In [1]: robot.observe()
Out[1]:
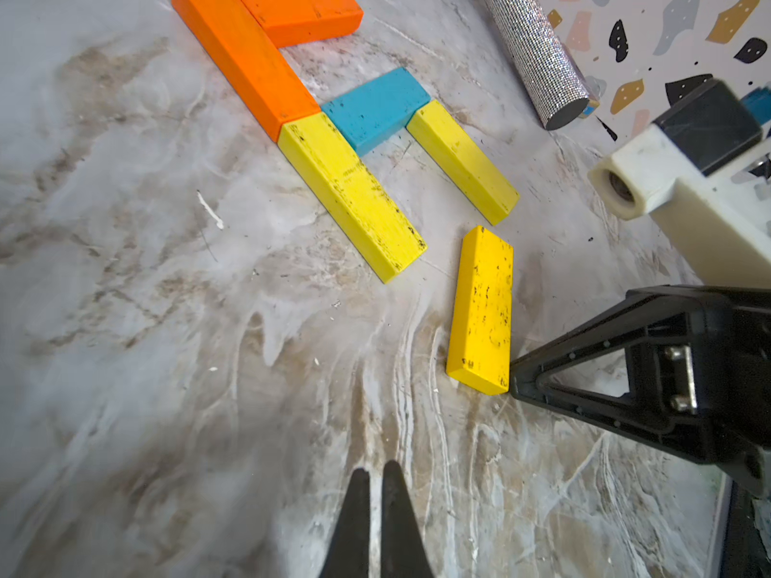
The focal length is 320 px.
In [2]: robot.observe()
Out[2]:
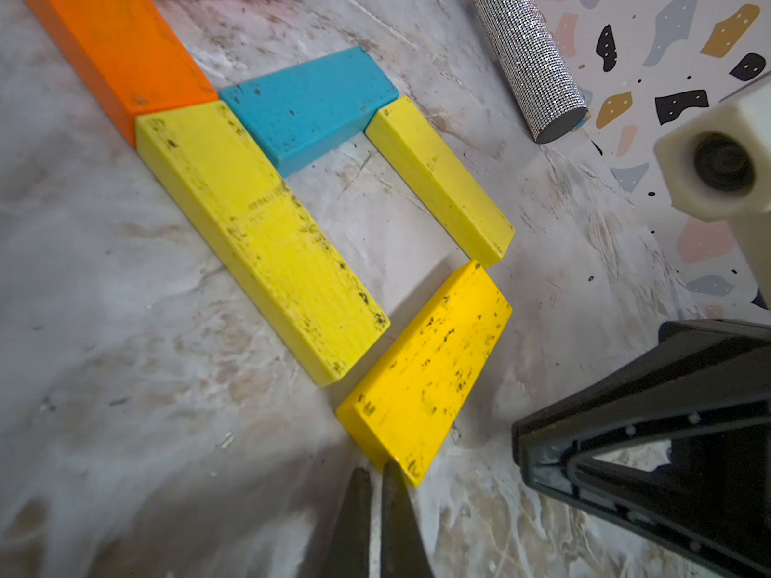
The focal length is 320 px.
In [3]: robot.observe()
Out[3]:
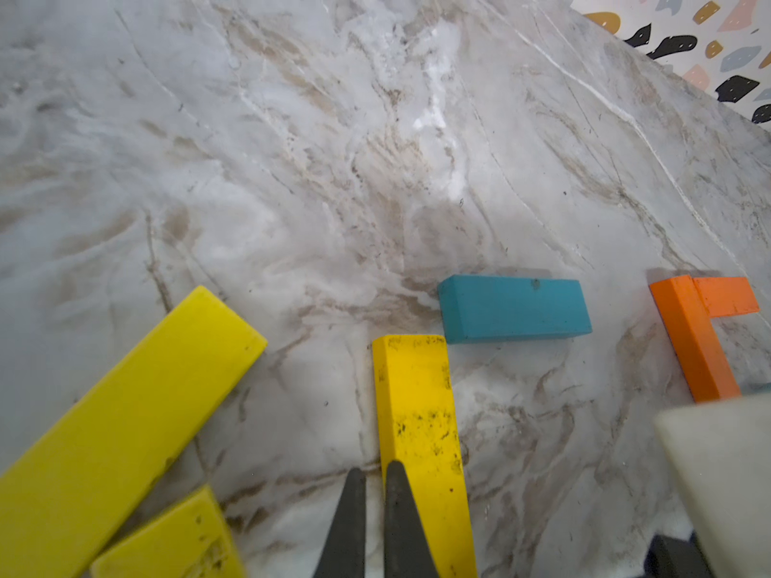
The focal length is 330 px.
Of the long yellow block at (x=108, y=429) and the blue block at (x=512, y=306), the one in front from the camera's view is the long yellow block.
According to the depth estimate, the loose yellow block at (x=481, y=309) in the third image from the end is 174 mm from the camera.
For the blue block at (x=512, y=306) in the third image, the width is 30 mm.
